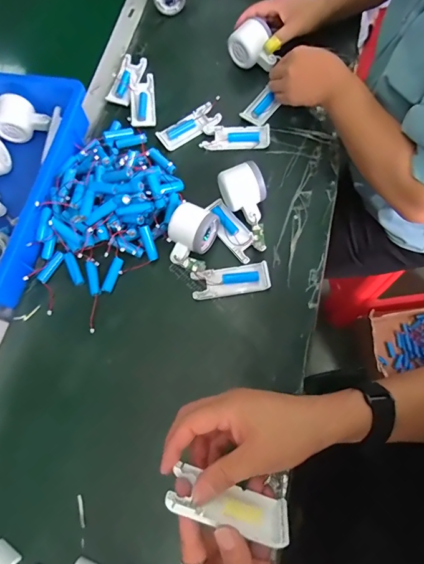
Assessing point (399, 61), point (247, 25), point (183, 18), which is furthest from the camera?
point (183, 18)

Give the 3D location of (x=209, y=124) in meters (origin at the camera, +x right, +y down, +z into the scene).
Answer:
(-0.004, -0.257, 0.587)

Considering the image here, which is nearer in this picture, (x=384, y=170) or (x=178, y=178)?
(x=384, y=170)

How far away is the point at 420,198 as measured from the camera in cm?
45.0

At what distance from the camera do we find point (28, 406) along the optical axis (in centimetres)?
45.0

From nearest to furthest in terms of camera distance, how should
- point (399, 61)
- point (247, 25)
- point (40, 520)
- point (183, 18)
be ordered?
1. point (40, 520)
2. point (399, 61)
3. point (247, 25)
4. point (183, 18)

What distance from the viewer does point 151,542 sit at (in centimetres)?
41.8

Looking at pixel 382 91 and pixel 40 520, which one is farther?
pixel 382 91

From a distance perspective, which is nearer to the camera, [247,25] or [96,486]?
[96,486]

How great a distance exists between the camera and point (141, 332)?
494mm

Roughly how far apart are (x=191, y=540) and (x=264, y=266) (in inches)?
12.53

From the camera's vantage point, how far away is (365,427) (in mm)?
318

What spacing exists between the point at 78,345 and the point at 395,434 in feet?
1.28

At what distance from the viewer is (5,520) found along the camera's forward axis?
1.382ft

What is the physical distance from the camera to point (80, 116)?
568mm

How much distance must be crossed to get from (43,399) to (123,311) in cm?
14.7

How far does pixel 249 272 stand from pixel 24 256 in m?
0.31

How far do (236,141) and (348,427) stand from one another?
44.4cm

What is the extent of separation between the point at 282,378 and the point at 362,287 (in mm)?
738

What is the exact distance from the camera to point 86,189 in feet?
1.66

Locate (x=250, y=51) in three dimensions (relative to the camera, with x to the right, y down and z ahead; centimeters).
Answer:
(6.3, -37.9, 59.2)

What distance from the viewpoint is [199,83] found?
0.62m

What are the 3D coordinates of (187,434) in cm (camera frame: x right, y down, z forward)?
(-2.1, 13.2, 31.0)
